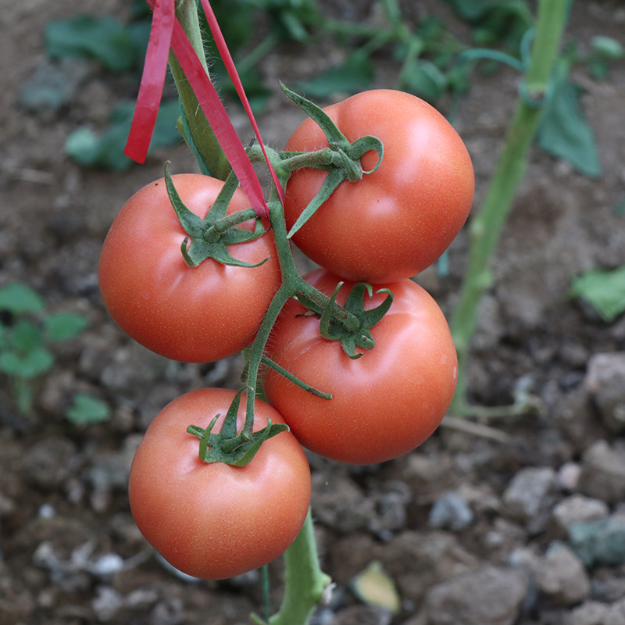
Input: Between the tomato cluster located at (298, 336) and the red tomato located at (367, 382), how far is it?
Output: 3.1 cm
Input: I want to know how far the tomato cluster is from the camera.
Output: 37.7 cm
Input: what is distance of the green calyx located at (330, 158) to the camera
Output: 34.7 cm
Input: Does the tomato cluster fit in 21 cm of space side to side?
Output: yes
